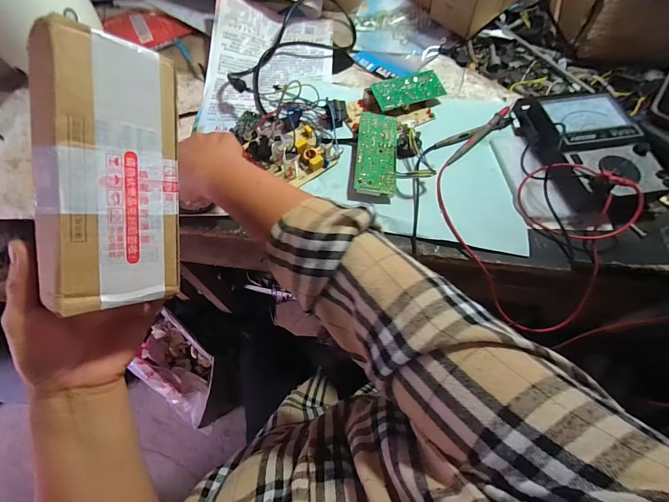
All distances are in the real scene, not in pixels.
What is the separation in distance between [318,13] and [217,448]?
1173 mm

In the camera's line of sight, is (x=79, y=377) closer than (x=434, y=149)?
Yes

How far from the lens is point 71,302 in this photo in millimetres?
200

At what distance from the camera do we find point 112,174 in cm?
21.0

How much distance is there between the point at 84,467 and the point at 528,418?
0.315 meters

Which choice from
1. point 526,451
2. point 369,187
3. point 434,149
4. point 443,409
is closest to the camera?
point 526,451

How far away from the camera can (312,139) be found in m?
0.459

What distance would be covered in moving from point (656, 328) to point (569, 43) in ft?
1.685

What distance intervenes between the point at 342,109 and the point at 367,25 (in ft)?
0.733

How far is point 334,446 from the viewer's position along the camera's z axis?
0.954ft

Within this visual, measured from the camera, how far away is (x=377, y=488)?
219 mm

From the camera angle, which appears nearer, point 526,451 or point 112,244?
point 526,451

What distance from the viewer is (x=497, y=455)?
0.562ft

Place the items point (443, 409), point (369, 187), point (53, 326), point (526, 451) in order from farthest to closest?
point (369, 187) → point (53, 326) → point (443, 409) → point (526, 451)

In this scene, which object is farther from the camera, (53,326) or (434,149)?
(434,149)

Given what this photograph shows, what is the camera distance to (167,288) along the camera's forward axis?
0.245 meters

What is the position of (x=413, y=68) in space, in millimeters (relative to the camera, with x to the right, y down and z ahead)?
(129, -302, 524)

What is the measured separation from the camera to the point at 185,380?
96.5 cm

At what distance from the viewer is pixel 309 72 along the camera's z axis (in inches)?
20.41

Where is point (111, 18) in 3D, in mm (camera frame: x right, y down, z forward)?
(-424, -441, 570)

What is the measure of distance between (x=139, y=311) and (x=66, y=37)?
20.9 centimetres

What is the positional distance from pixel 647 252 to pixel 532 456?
429 mm

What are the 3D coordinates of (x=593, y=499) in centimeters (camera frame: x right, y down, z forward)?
(10.8, 10.4, 14.6)
